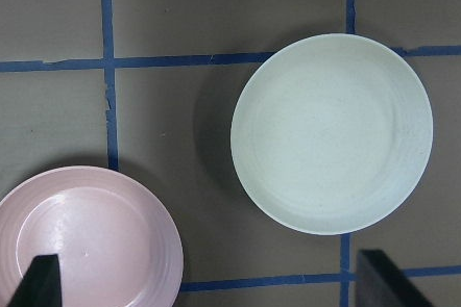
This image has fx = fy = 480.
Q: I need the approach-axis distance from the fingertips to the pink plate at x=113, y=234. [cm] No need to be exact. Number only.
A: 33
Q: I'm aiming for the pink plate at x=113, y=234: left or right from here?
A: left
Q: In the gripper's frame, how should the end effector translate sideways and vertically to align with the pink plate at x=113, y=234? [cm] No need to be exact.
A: 7 left / 13 down
